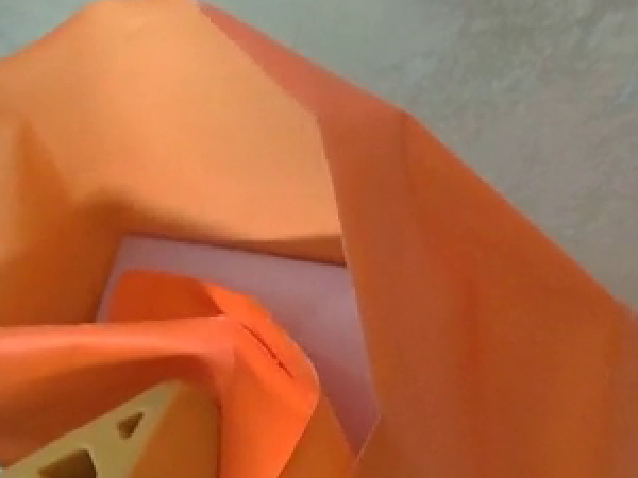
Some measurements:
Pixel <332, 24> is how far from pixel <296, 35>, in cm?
about 2.4 centimetres
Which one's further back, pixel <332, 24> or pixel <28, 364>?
pixel <332, 24>
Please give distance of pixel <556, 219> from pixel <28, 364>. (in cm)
about 19.3 centimetres
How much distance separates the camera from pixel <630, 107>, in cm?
about 28.3 centimetres
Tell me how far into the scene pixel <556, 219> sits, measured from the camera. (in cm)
about 29.7 centimetres
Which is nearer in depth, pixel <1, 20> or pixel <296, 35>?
pixel <296, 35>
